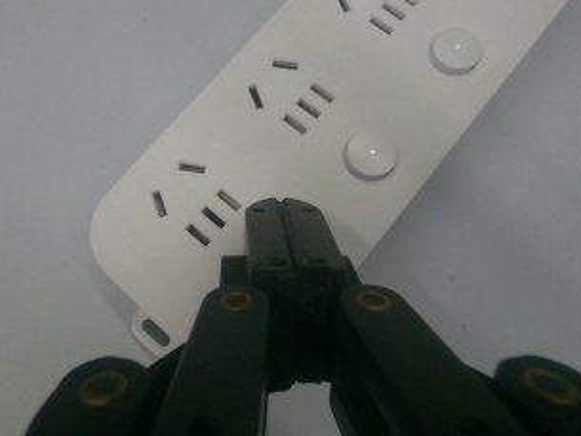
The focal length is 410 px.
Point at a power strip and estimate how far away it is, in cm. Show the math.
Position in the image: (332, 115)
Opposite edges: (243, 51), (407, 202)
Span in pixels = √((407 - 243)² + (202 - 51)²) = 223 px
True span ≈ 6.3 cm
Distance = focal length · true span / span in pixels = 410 · 6.3 / 223 = 11.6 cm
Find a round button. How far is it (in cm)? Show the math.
Position in the image: (456, 48)
Opposite edges: (431, 52), (482, 52)
Span in pixels = 482 - 431 = 51 px
True span ≈ 1.5 cm
Distance = focal length · true span / span in pixels = 410 · 1.5 / 51 = 12.1 cm
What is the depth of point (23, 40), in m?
0.161
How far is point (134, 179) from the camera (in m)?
0.113
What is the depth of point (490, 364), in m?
0.130
